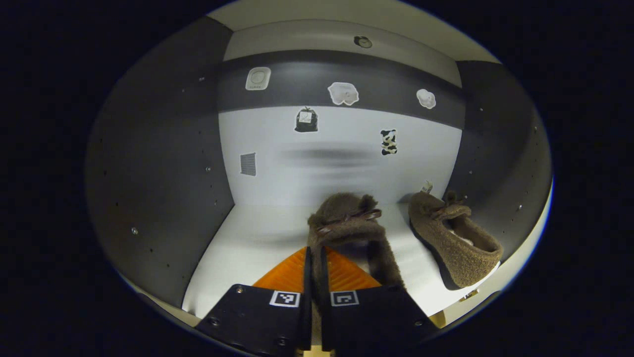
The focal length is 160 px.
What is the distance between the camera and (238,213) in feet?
0.901

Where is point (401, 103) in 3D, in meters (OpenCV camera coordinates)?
(0.139, -0.147, 0.207)

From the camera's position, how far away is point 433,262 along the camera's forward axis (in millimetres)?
165

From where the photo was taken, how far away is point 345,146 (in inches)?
9.64

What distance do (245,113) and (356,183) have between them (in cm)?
23.4

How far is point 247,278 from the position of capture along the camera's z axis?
165 millimetres

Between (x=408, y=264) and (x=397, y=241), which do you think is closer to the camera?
(x=408, y=264)

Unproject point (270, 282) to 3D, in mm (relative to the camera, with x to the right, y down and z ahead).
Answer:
(-31, 74, 79)

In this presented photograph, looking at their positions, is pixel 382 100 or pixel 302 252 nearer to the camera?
pixel 302 252

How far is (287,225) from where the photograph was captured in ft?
0.876

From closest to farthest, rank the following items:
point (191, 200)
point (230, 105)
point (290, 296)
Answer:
point (290, 296) < point (191, 200) < point (230, 105)

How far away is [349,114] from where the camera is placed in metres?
0.217

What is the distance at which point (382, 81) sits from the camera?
186 mm

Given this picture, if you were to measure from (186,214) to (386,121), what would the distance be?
330mm

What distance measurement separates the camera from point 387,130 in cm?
23.3

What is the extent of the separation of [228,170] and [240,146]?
0.059 metres

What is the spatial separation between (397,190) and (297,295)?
305mm

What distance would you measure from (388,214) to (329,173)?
15.5 cm

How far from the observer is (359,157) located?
258mm

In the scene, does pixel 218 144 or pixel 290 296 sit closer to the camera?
pixel 290 296

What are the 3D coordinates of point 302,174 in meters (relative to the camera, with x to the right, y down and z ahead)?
(-0.026, -0.015, 0.268)

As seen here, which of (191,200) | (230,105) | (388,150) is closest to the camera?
(191,200)

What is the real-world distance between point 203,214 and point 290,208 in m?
0.164
